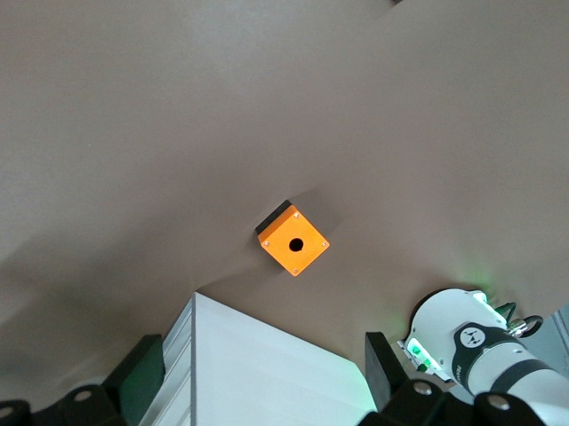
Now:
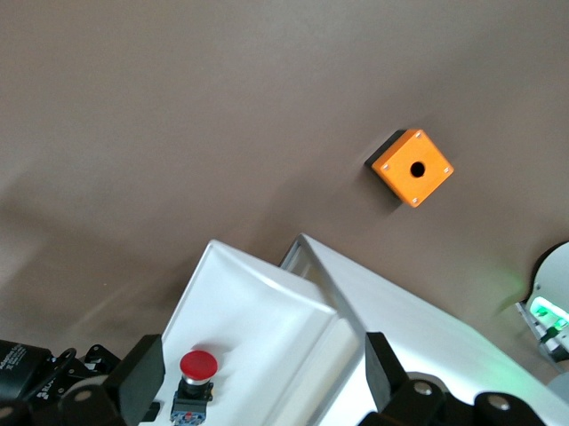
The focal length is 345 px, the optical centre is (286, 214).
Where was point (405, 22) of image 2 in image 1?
[291, 105]
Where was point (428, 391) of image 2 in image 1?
on the gripper
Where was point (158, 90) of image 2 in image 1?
[44, 166]
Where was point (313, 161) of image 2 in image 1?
[205, 229]
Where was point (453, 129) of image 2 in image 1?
[338, 198]
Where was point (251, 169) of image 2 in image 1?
[144, 236]
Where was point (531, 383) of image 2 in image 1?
out of view
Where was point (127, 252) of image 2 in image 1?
[20, 314]
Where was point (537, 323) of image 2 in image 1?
[412, 359]
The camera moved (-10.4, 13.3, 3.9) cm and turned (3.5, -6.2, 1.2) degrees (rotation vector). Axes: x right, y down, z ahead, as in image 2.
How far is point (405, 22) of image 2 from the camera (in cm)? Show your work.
Match in image 1: (291, 105)
Lens distortion: small
Corrected for the turn = (291, 105) rotated by (-3.5, 6.2, -1.2) degrees = (326, 127)
Disparity in y = 127 - 22 = 105 px
Pixels from centre = 127 - 214 = -87 px
Depth = (focal length × move down - pixels from centre × move ahead) / disparity = (345 × 13.3 - (-87) × 3.9) / 105 = (4588.5 - (-339.3)) / 105 = 4927.8 / 105 = 46.9 cm
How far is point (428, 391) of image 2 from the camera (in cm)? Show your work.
Match in image 1: it moves with the camera, so can't triangulate
Estimated depth ≈ 10.1 cm
